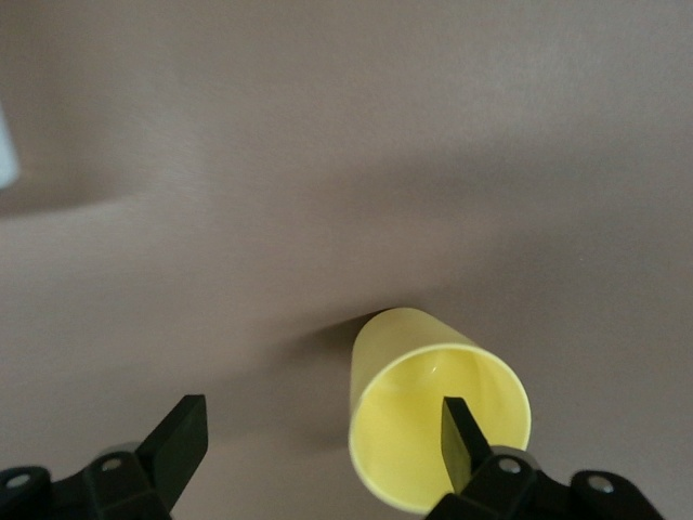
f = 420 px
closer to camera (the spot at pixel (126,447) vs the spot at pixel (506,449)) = the spot at pixel (506,449)
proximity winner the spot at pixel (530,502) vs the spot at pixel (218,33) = the spot at pixel (530,502)
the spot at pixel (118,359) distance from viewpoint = 23.5 cm
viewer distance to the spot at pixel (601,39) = 22.6 cm
